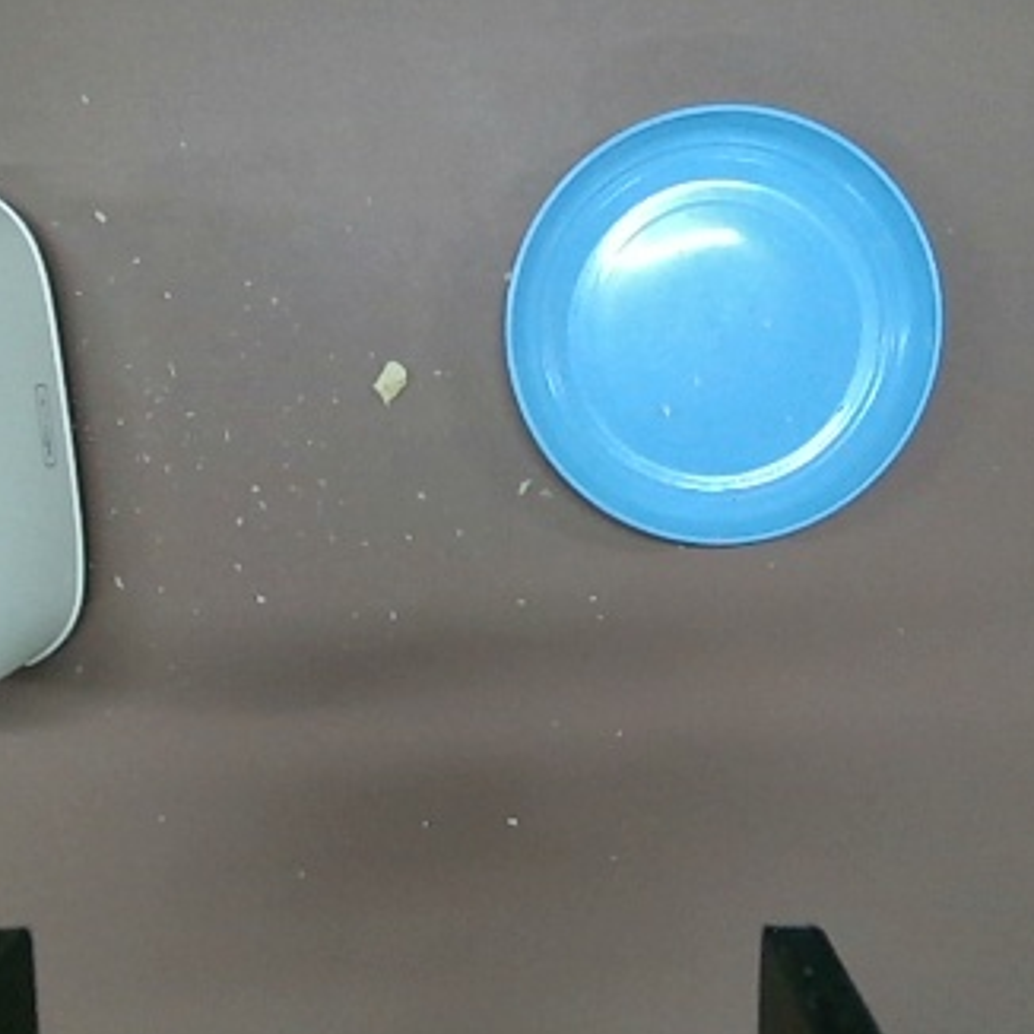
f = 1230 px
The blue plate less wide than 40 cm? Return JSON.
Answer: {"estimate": true}
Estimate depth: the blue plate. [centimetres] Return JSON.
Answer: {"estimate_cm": 57.4}
